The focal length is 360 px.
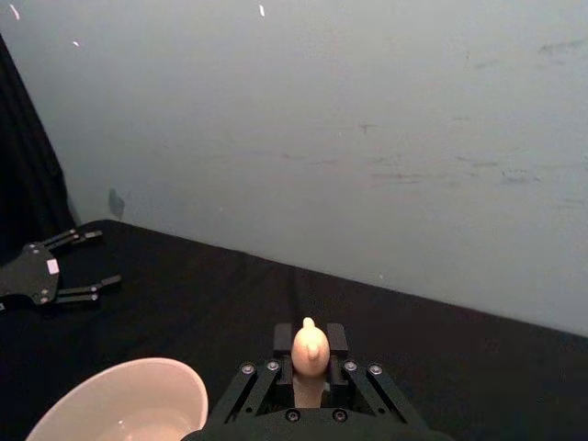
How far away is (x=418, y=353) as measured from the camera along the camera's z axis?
38.1 centimetres

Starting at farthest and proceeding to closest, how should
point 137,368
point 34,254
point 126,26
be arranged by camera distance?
1. point 126,26
2. point 34,254
3. point 137,368

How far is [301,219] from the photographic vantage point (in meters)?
0.533

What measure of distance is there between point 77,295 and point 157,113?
1.193ft

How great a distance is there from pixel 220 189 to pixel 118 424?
372mm

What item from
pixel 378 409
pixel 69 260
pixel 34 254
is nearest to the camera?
pixel 378 409

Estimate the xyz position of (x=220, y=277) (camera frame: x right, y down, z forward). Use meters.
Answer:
(-0.110, 0.087, 0.560)

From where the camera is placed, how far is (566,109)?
31.7 centimetres

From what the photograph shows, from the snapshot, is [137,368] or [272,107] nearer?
[137,368]

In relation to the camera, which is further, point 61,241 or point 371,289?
point 371,289

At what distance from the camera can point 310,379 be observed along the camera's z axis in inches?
5.78

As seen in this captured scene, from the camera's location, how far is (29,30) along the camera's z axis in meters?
0.714

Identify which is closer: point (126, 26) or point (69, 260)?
point (126, 26)

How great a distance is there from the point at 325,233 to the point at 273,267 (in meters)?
0.104

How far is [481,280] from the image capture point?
16.66 inches

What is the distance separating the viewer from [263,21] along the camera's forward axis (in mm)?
438

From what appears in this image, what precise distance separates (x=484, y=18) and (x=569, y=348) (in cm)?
33.0

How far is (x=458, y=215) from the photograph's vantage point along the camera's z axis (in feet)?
1.333

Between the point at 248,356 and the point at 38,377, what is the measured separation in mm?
240

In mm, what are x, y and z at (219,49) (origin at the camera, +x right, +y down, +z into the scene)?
(-99, -233, 489)

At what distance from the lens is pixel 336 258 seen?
20.83 inches

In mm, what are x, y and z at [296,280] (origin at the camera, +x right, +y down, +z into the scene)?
(6, 87, 525)

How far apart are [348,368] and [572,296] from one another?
365 mm
